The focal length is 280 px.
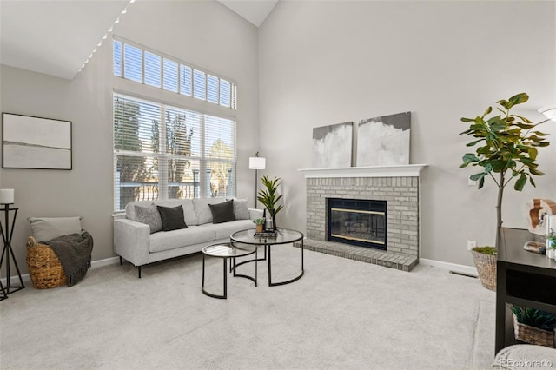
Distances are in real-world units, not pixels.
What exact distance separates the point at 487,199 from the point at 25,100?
548 cm

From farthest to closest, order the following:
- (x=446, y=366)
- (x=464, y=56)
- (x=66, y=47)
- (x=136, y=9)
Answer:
(x=136, y=9) → (x=464, y=56) → (x=66, y=47) → (x=446, y=366)

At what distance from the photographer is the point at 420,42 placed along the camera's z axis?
12.3 feet

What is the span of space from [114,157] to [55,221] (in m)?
1.10

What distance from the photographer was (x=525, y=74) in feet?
10.0

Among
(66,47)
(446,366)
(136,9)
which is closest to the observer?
(446,366)

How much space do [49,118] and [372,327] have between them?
4.10m

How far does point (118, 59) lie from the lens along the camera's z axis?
390 cm

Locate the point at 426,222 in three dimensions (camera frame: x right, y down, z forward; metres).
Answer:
(2.02, 0.51, 3.74)

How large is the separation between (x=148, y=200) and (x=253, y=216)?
172 centimetres

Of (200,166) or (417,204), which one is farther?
(200,166)

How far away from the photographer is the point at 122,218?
3.83 meters

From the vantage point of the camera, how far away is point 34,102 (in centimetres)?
319

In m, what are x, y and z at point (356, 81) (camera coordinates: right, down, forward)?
(1.26, -1.66, 4.42)

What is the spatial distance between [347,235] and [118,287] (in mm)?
3309

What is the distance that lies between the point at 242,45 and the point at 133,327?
5.26 m

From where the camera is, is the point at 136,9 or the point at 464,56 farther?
the point at 136,9

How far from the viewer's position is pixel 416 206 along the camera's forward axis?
12.3 feet

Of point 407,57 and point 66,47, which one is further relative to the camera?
point 407,57

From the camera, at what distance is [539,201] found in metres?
2.25

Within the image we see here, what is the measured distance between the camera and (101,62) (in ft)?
12.2

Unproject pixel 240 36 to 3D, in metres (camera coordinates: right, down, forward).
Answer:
(-0.76, -2.98, 5.55)

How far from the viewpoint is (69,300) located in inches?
102
